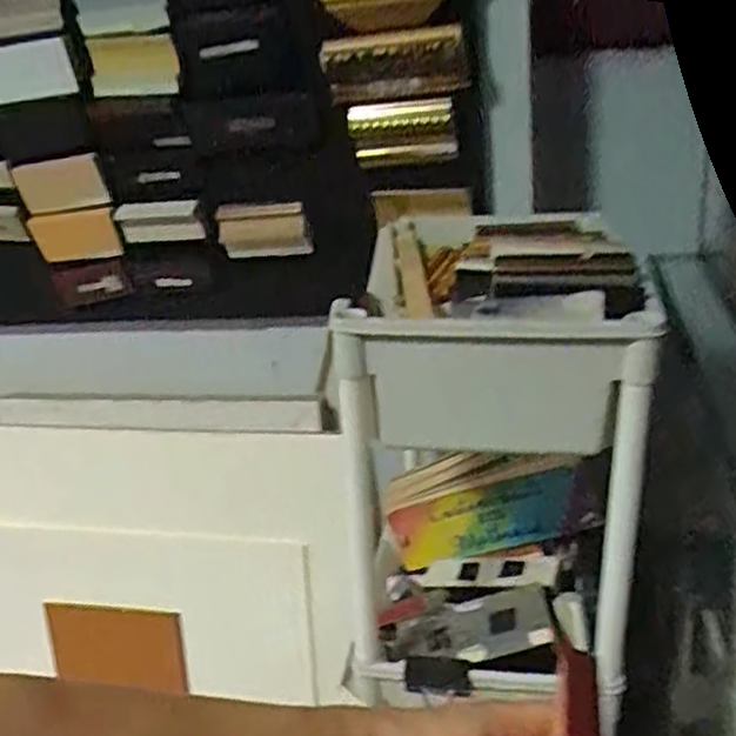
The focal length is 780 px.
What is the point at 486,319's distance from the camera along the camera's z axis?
1.597ft

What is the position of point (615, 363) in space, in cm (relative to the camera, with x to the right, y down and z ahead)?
(15.4, -0.3, 48.7)

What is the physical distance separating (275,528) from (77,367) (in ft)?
1.157

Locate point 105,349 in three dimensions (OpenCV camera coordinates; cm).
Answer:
(-33.9, -2.3, 100.9)

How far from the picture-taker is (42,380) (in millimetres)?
1086

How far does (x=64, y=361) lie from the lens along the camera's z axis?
1.048m

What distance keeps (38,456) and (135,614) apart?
0.241 m

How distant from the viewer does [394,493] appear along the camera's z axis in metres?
0.832

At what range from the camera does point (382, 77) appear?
74.1 centimetres

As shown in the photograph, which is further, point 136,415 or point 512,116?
point 136,415

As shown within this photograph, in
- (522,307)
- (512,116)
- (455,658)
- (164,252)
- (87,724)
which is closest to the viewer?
(87,724)

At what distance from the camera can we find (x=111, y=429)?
979 mm

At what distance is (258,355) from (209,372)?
3.08 inches

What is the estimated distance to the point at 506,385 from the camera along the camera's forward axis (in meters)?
0.504

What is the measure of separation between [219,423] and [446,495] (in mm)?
307

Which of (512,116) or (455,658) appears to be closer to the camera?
(455,658)

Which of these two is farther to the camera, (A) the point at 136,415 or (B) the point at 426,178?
(A) the point at 136,415

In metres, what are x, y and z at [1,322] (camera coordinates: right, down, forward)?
(-0.467, -0.058, 0.999)

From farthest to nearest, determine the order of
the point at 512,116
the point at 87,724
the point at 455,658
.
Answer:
the point at 512,116, the point at 455,658, the point at 87,724

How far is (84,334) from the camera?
995 mm

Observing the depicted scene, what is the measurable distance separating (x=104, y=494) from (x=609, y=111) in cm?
76.4

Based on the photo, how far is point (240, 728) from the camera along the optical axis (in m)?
0.396

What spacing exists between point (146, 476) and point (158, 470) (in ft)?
0.080
